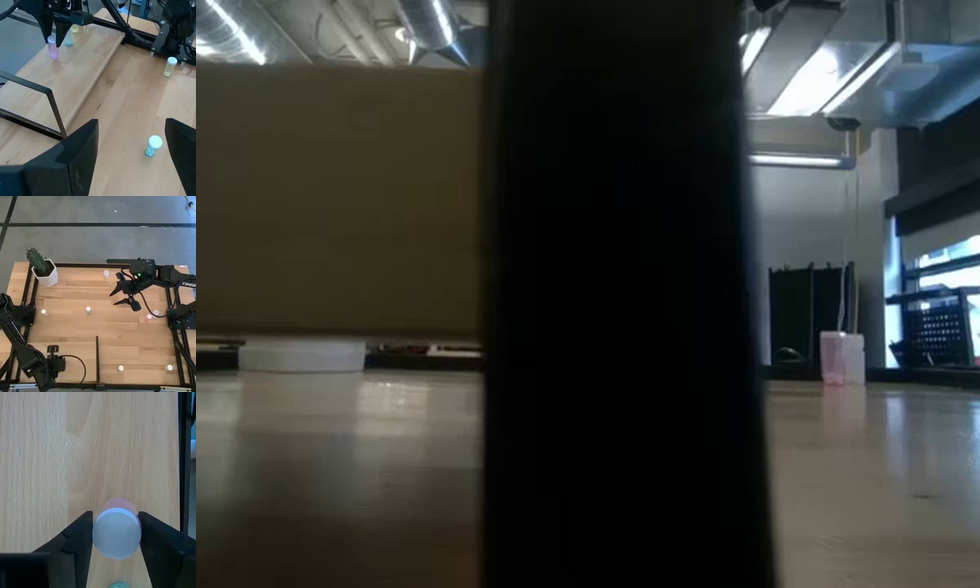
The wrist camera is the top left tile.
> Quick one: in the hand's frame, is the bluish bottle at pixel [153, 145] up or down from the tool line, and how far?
15.7 cm down
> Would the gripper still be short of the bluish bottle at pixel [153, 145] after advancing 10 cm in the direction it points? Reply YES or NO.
YES
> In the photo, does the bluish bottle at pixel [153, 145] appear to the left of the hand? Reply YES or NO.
NO
